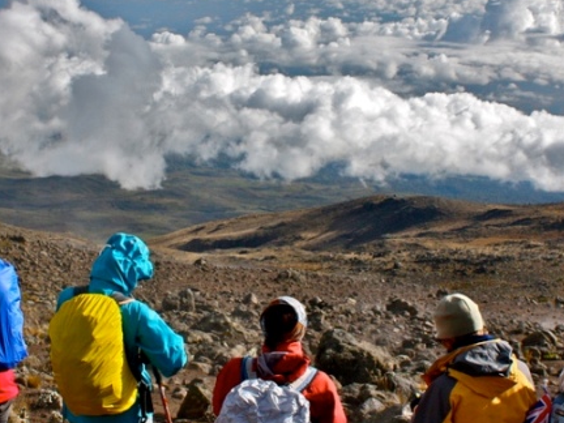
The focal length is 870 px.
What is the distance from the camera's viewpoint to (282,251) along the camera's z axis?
69911 millimetres

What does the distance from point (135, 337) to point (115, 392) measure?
36 centimetres

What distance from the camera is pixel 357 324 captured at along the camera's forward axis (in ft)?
67.0

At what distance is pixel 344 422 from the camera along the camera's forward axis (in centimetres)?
489

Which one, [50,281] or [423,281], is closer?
[50,281]

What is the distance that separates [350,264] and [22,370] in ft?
99.8

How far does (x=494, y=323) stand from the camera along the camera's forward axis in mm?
22139

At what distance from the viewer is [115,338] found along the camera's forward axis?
533 centimetres

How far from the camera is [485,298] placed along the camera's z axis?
2895 centimetres

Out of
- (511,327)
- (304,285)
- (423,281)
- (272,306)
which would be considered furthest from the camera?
(423,281)

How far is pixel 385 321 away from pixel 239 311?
3535 mm

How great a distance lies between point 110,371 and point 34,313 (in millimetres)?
14872

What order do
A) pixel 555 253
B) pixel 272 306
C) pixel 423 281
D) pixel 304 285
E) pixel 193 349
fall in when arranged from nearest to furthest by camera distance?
pixel 272 306
pixel 193 349
pixel 304 285
pixel 423 281
pixel 555 253

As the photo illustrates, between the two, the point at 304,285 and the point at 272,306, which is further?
the point at 304,285

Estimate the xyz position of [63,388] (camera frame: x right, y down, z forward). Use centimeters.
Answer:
(-137, 111, 535)

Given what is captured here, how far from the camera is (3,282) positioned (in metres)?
5.47

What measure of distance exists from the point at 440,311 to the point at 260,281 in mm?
23393

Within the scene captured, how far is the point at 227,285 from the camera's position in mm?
26997

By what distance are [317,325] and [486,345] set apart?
15.1 m

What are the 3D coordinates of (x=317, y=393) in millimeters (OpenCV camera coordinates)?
(196, 1003, 4807)

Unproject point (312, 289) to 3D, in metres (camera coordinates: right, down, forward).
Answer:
(0.95, 2.45, 27.51)

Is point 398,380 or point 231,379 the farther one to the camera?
point 398,380

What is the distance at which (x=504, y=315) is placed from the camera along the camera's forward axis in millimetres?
25478
